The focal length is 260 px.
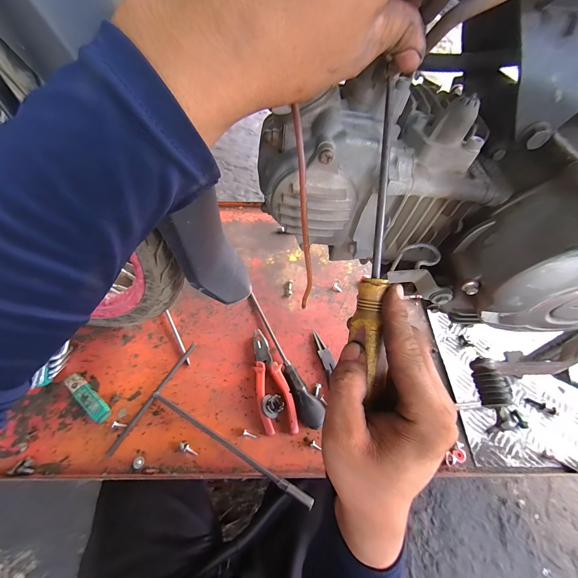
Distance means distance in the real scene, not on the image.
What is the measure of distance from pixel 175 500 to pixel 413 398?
0.502 metres

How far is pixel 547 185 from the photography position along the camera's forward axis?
180 mm

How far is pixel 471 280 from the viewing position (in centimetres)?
21.3

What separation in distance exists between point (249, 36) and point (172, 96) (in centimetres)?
3.5

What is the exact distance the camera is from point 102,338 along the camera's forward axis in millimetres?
492

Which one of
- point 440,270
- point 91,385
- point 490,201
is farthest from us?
point 91,385

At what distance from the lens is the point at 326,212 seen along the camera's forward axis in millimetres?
211

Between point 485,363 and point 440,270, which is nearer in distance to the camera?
point 485,363

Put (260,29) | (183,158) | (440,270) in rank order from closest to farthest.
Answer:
(260,29) < (183,158) < (440,270)

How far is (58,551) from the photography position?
0.632 meters

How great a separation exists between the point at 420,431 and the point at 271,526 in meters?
0.475

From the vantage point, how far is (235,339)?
1.627 feet

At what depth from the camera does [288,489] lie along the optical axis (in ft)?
1.156

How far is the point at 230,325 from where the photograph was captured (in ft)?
1.675

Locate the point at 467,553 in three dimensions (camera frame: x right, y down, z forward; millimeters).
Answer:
(440, 652, 644)

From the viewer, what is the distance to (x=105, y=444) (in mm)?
399

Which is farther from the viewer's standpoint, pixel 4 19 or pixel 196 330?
pixel 196 330

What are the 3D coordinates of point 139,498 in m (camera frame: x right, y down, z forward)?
(-0.253, 0.356, 0.444)

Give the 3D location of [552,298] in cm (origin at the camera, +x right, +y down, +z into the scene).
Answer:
(18.4, 0.7, 18.3)

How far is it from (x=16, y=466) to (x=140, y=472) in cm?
17.6

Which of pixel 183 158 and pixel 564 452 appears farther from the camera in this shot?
pixel 564 452

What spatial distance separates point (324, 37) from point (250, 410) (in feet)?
1.481

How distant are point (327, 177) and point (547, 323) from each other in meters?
0.209
